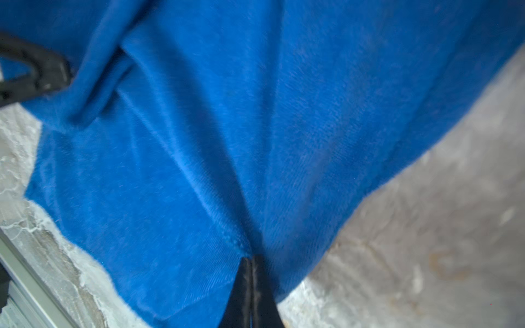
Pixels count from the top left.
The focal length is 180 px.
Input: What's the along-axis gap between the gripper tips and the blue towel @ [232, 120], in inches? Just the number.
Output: 1.2
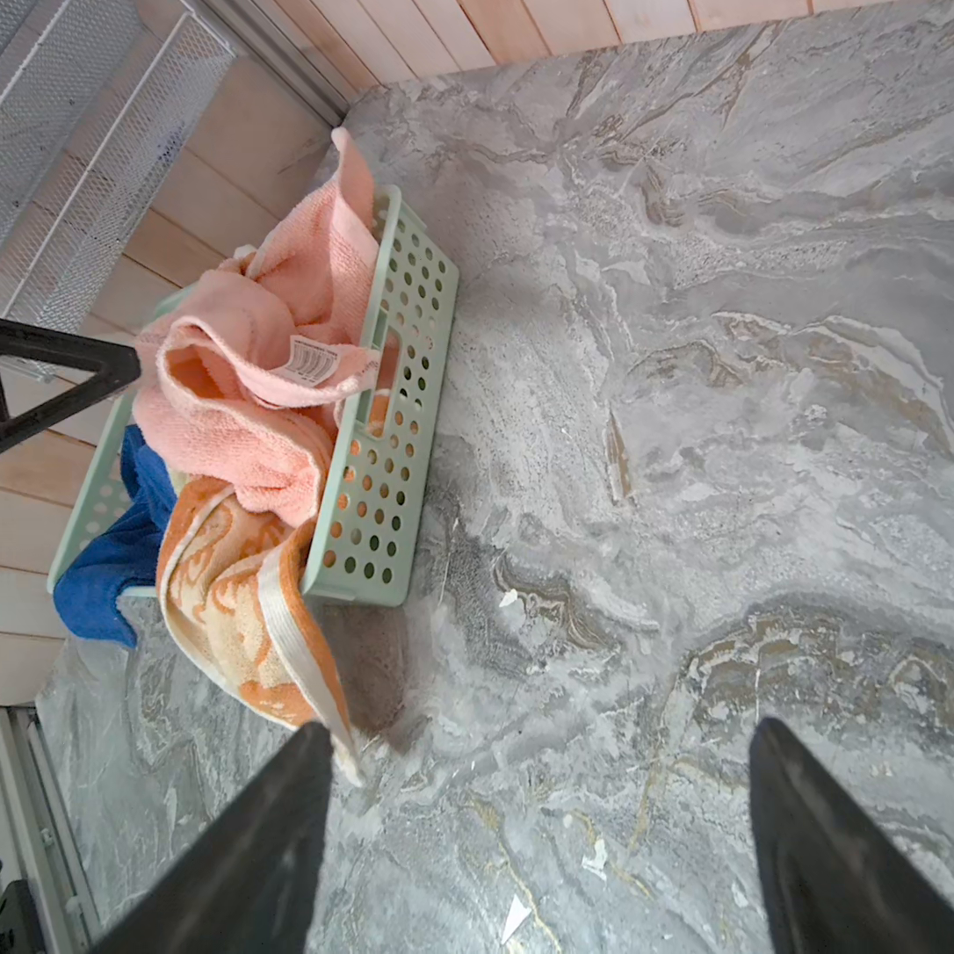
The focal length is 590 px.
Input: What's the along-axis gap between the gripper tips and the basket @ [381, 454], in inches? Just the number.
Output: 9.7
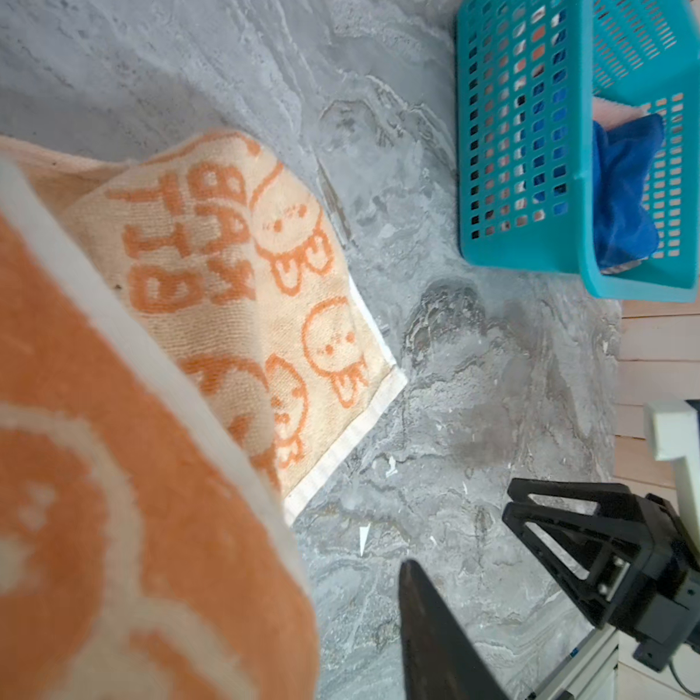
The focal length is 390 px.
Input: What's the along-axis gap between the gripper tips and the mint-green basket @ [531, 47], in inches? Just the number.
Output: 9.8
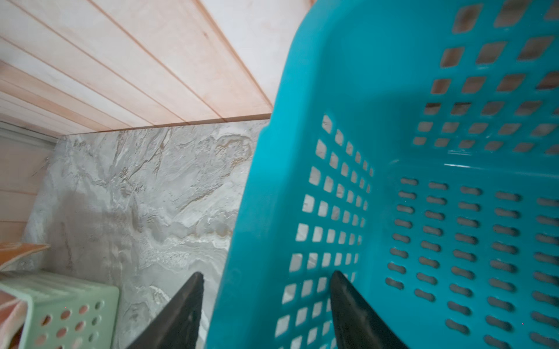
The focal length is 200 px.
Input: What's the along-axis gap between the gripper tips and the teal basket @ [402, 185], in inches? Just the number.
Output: 2.0
